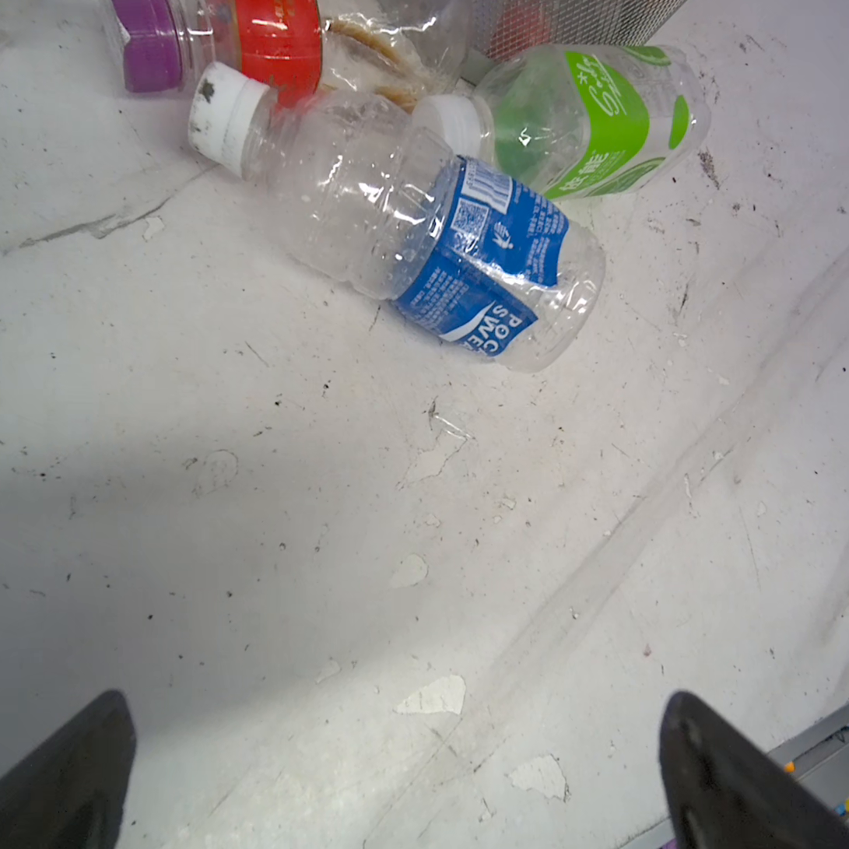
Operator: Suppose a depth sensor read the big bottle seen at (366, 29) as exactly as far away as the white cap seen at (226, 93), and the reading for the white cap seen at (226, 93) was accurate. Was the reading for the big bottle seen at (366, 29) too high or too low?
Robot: too low
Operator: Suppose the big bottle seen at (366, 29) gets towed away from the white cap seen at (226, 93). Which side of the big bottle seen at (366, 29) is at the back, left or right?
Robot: left
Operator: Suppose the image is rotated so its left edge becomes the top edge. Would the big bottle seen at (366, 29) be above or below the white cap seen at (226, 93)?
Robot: below
